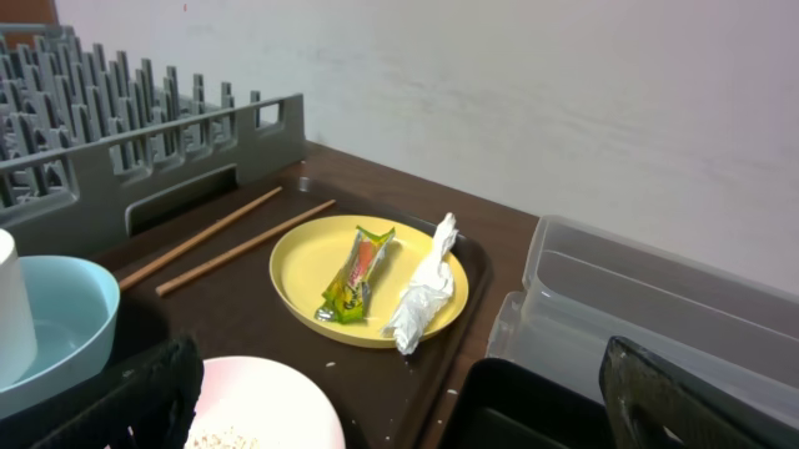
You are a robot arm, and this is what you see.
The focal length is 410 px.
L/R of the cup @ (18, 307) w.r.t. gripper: left
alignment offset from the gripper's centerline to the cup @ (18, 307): 212 mm to the left, 66 mm down
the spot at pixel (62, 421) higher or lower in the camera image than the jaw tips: lower
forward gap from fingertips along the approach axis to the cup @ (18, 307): 112 mm
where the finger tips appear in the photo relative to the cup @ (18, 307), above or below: below
